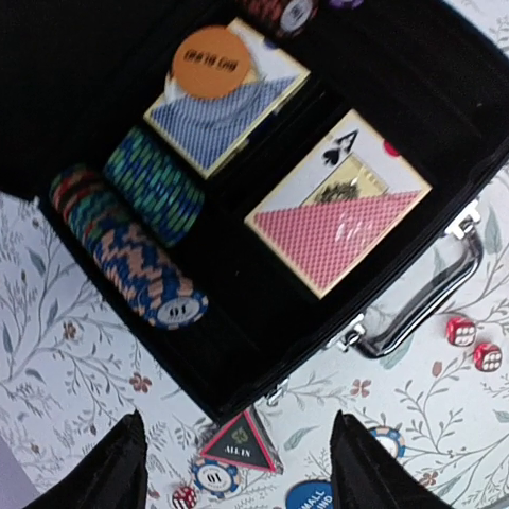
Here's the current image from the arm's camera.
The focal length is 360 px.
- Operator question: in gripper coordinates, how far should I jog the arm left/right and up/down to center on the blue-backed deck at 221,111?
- 1.1 centimeters to the left / 7.3 centimeters up.
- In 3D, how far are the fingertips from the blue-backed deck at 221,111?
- 17.5 centimeters.
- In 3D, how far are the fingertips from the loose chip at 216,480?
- 20.3 centimeters.
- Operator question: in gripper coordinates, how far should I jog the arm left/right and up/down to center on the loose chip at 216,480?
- 1.7 centimeters to the left / 18.5 centimeters down.
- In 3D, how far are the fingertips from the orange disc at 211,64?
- 19.2 centimeters.
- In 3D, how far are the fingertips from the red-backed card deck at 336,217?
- 13.5 centimeters.
